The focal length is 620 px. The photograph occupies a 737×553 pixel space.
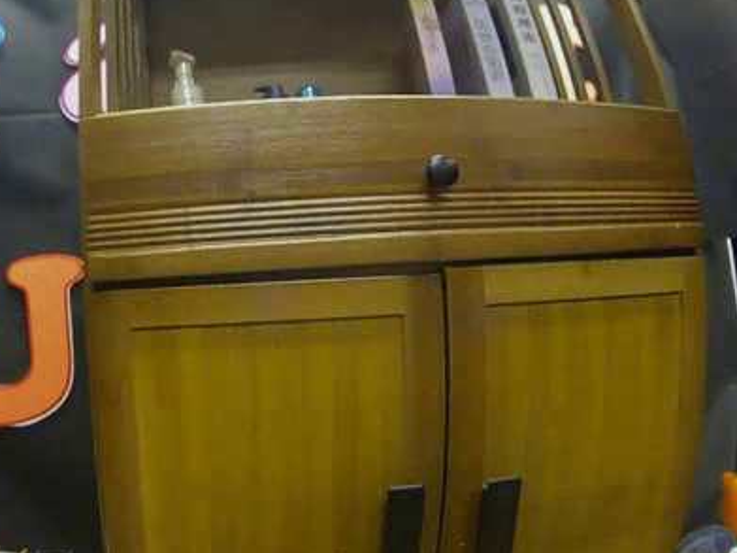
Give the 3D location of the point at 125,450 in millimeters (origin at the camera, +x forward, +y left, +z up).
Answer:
(407, 177, -149)

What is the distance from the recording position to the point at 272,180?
0.444 m

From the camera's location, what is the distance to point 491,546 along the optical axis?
449mm

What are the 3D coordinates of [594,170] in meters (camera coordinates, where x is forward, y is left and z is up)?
(0.500, -0.204, 0.103)

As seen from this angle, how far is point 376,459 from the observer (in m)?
0.454

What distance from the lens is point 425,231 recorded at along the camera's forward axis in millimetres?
465

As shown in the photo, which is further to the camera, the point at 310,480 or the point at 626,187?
the point at 626,187

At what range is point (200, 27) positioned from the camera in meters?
0.820

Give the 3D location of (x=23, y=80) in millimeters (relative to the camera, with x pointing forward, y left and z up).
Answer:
(823, 536, 382)

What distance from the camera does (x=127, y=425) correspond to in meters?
0.408

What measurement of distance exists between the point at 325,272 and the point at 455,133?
0.168 m

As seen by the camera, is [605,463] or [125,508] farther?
[605,463]

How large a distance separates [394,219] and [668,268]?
256 mm

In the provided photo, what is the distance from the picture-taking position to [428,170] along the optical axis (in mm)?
464

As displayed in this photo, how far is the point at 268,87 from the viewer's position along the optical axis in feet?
2.775

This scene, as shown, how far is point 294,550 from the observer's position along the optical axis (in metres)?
0.440

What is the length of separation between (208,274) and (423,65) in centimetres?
45.9

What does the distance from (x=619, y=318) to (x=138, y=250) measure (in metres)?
0.399

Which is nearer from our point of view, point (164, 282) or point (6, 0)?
point (164, 282)

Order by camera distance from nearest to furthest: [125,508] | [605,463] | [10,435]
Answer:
[125,508] → [605,463] → [10,435]

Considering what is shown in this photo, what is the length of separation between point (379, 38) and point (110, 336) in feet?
2.335

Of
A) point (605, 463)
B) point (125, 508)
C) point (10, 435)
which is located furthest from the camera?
point (10, 435)

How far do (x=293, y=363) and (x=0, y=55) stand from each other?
0.824 metres
